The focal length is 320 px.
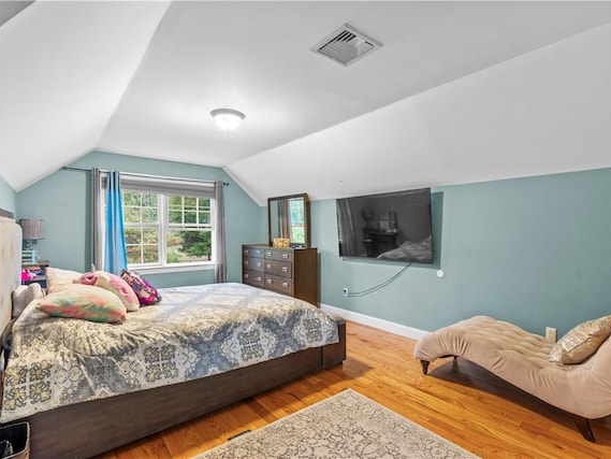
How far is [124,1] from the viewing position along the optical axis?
148 cm

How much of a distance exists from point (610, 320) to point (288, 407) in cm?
228

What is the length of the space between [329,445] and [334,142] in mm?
2947

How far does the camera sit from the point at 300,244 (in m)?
5.30

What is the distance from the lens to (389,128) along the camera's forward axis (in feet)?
10.4

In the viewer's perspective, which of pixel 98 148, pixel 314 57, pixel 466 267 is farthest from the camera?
pixel 98 148

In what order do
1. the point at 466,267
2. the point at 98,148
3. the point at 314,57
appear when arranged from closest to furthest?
1. the point at 314,57
2. the point at 466,267
3. the point at 98,148

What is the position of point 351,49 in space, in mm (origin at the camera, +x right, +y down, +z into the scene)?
(292, -1120, 2016)

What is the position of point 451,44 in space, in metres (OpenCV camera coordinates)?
(0.88, -1.11, 1.92)

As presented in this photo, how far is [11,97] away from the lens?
1715mm

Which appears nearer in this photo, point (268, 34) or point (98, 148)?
point (268, 34)

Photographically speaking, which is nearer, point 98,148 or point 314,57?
point 314,57

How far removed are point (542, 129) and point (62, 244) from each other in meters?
5.51

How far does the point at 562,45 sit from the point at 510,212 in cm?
151

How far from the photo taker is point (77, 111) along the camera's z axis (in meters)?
2.54

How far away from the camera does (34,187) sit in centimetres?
426

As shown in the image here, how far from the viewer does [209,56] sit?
6.99ft

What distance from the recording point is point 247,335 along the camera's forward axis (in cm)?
244

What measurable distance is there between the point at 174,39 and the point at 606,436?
3.59 m

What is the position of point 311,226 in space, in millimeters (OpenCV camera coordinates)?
(113, -52, 5191)

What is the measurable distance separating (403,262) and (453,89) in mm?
2076

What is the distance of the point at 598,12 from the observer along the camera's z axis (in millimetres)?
1610

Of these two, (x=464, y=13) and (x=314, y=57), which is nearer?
(x=464, y=13)
